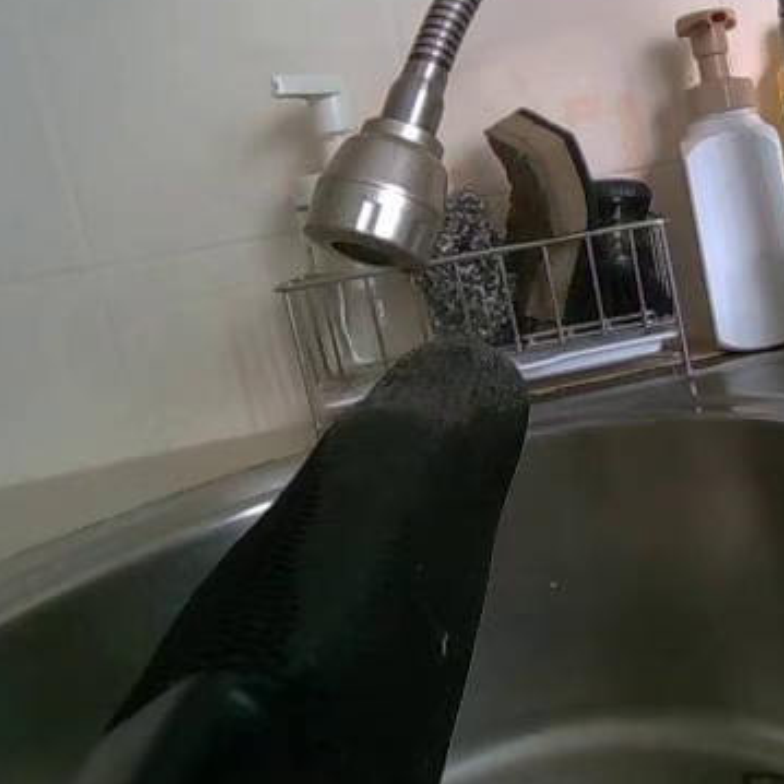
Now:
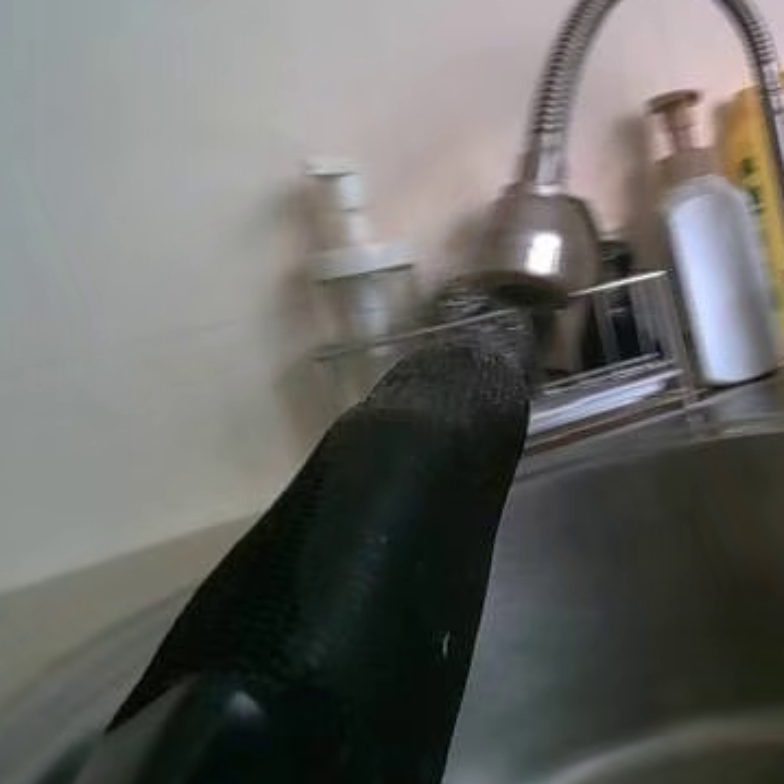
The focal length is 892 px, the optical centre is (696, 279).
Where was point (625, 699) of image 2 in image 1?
[573, 684]
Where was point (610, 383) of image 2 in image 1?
[599, 339]
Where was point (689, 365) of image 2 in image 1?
[694, 326]
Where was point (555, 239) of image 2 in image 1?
[404, 190]
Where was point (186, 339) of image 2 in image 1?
[179, 256]
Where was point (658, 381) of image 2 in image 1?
[652, 341]
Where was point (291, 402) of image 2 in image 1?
[280, 328]
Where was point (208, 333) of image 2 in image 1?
[200, 251]
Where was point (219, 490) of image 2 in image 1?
[209, 409]
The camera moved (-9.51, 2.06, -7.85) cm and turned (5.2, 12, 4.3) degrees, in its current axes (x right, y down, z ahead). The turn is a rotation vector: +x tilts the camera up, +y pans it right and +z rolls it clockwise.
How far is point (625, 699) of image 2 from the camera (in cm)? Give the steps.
Match in image 1: (573, 684)
Lens distortion: small
Corrected for the turn = (573, 684) rotated by (-5.2, -12, -4.3) degrees = (401, 827)
Disparity in x = 401 - 625 = -224 px
Pixels from centre = 401 - 696 = -295 px
Depth = (focal length × move right - pixels from centre × move ahead) / disparity = (892 × (-9.51) - (-295) × (-7.85)) / (-224) = (-8482.92 - 2315.75) / (-224) = -10798.67 / (-224) = 48.2 cm
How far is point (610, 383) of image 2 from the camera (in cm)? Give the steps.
Match in image 1: (599, 339)
Lens distortion: small
Corrected for the turn = (599, 339) rotated by (-5.2, -12, -4.3) degrees = (409, 441)
Disparity in x = 409 - 610 = -201 px
Pixels from centre = 409 - 696 = -287 px
Depth = (focal length × move right - pixels from centre × move ahead) / disparity = (892 × (-9.51) - (-287) × (-7.85)) / (-201) = (-8482.92 - 2252.95) / (-201) = -10735.87 / (-201) = 53.4 cm
